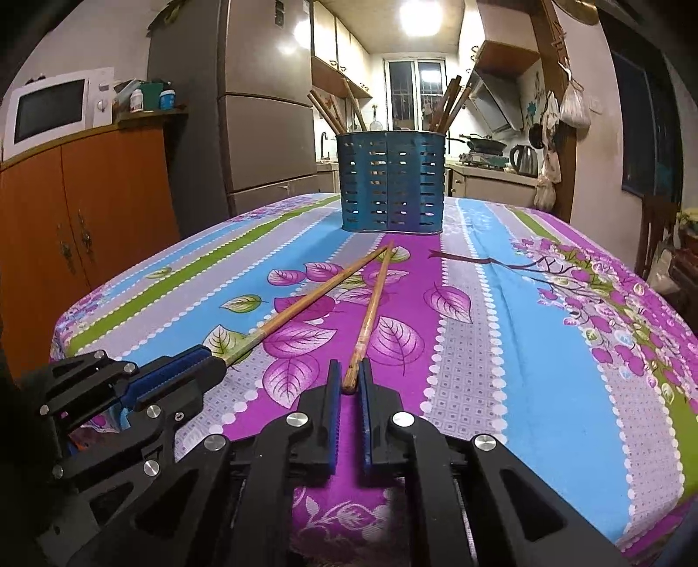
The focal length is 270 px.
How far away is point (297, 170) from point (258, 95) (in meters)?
0.40

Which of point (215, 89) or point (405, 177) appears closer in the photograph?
point (405, 177)

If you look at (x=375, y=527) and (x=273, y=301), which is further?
(x=273, y=301)

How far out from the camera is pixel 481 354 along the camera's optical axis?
141mm

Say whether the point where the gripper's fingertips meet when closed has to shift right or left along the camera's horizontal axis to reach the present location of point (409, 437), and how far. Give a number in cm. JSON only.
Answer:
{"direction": "right", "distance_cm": 1.8}

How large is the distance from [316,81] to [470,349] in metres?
2.80

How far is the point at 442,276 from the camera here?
233mm

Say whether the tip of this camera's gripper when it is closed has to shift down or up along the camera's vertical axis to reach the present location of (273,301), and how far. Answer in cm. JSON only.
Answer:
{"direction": "up", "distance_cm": 3.3}

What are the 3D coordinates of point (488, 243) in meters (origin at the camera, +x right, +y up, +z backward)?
(0.184, 0.071, -0.312)

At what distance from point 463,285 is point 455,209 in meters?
0.36

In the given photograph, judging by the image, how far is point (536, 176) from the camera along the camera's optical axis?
124.2 centimetres

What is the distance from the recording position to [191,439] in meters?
0.10

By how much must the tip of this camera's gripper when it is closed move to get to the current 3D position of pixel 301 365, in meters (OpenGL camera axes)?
(-0.027, -0.001, -0.015)

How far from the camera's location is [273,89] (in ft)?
2.57

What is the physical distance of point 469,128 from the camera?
2547 millimetres

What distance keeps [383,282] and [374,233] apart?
6.24 inches

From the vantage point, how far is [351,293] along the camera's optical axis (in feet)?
0.70

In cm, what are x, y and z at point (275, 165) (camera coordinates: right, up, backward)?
(-28.0, 51.4, -93.3)

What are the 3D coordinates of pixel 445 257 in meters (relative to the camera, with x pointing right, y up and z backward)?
(0.105, 0.044, -0.274)

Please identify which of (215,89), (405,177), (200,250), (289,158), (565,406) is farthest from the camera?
(289,158)

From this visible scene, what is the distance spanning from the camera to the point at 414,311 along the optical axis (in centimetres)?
18.7

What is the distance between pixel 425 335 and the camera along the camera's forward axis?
16.2 cm

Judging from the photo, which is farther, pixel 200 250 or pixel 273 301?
pixel 200 250

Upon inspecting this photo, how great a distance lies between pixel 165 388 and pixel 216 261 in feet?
0.78

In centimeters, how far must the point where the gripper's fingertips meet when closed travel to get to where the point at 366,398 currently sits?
3.6

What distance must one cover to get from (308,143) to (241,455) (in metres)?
1.29

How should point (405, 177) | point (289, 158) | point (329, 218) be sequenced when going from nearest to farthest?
point (405, 177) → point (329, 218) → point (289, 158)
